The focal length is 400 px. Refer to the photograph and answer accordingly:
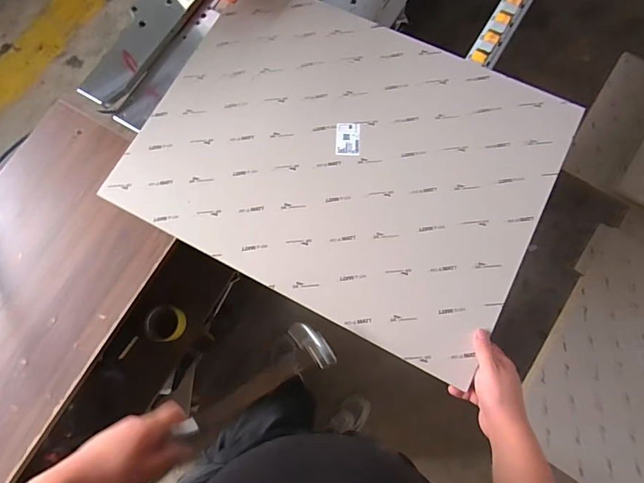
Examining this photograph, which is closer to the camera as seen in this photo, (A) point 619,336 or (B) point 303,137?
(B) point 303,137

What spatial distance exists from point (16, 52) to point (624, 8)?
262.1cm

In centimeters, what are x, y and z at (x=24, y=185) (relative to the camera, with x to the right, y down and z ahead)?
(-53.3, -10.1, 71.1)

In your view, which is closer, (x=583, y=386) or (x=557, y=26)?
(x=583, y=386)

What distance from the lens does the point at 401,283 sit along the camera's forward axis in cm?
63.4

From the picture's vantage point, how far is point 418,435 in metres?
1.423

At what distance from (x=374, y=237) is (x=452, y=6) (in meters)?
1.461

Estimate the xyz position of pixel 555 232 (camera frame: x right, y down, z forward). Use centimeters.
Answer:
(84.9, -3.2, 149.0)

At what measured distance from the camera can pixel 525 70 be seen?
1.938m

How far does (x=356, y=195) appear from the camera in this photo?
667 millimetres

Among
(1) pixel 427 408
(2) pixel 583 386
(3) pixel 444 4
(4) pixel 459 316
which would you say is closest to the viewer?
(4) pixel 459 316

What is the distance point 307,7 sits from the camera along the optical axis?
29.83 inches

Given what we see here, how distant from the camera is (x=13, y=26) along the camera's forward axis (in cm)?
183.6

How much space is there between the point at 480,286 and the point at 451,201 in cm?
14.3

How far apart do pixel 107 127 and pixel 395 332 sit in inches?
24.37

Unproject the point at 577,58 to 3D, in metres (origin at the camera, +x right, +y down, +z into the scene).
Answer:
(1.127, -0.808, 1.796)

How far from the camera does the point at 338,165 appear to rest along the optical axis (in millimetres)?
682

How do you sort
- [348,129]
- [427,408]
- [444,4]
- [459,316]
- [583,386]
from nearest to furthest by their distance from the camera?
1. [459,316]
2. [348,129]
3. [583,386]
4. [427,408]
5. [444,4]

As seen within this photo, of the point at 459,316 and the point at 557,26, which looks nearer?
the point at 459,316

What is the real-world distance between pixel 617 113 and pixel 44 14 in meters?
2.371

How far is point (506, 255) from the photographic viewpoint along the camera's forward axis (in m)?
0.644

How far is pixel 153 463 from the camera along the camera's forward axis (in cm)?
47.3

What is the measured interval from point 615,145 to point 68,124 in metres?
1.374
